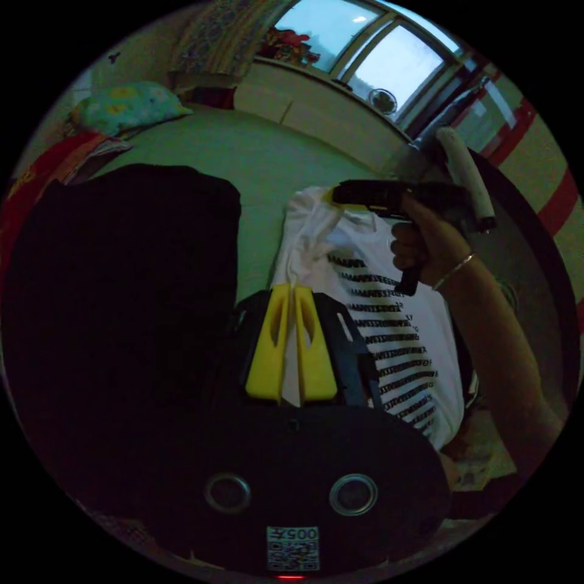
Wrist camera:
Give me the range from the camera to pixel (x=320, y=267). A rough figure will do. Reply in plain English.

33cm, roughly.

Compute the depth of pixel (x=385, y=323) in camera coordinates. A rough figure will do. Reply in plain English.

Roughly 37cm from the viewpoint.

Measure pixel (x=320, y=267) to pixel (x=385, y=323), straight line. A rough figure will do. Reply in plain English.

roughly 21cm

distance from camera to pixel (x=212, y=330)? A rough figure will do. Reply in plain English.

It's about 18cm away.

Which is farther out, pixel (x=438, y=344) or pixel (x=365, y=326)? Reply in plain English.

Pixel (x=438, y=344) is the farther one.

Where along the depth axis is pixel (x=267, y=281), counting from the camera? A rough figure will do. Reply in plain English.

It's roughly 26cm from the lens.

